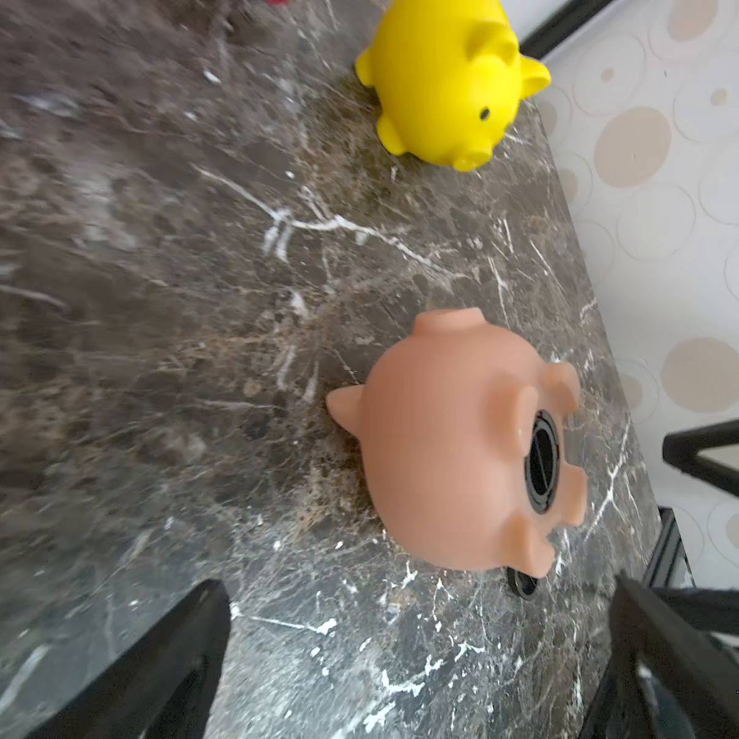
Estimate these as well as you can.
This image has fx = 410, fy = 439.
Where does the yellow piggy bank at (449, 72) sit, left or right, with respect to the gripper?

Right, judging by the image.

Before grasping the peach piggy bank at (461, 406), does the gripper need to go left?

No

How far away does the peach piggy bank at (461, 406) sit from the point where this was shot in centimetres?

16.4 cm or so.

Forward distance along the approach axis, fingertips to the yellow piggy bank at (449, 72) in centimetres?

Around 25.8 cm forward.

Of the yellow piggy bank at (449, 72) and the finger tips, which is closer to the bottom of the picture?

The finger tips are closer to the bottom edge than the yellow piggy bank at (449, 72).

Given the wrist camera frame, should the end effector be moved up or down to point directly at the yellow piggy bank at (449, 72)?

Up.

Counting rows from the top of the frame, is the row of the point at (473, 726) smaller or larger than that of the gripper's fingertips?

The row number is larger for the point at (473, 726).

